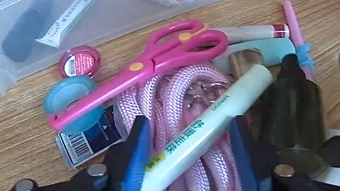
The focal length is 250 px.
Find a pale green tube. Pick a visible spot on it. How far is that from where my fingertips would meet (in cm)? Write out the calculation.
Where the fingertips would meet: at (191, 125), depth ≈ 13.1 cm
Pale green tube: at (211, 122), depth ≈ 12.1 cm
Forward = object depth - fingertip depth = 12.1 - 13.1 = -1.0 cm
Right of the fingertips ≈ 1.0 cm
Down from the fingertips ≈ -0.4 cm
Total distance = √(forward² + right² + down²) = √((-1.0)² + 1.0² + (-0.4)²) = 1.5 cm
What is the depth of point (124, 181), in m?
0.075
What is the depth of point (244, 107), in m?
0.132
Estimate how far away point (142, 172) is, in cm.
9.5
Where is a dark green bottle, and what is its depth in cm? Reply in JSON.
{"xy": [297, 115], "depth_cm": 11.9}
